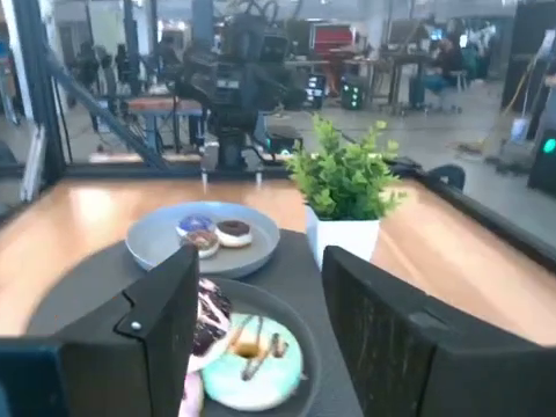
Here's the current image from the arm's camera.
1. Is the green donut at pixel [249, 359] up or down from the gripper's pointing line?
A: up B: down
B: down
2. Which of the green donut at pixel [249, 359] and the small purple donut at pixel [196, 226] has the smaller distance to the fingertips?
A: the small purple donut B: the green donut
B: the green donut
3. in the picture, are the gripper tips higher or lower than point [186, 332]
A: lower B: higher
B: higher
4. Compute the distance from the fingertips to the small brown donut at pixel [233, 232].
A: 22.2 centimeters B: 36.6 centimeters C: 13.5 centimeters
B: 36.6 centimeters
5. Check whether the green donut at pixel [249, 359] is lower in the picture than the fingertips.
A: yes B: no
A: yes
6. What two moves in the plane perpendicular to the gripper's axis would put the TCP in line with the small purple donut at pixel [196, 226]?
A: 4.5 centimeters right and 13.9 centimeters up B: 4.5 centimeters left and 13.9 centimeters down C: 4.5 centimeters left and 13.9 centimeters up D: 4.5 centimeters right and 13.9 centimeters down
B: 4.5 centimeters left and 13.9 centimeters down
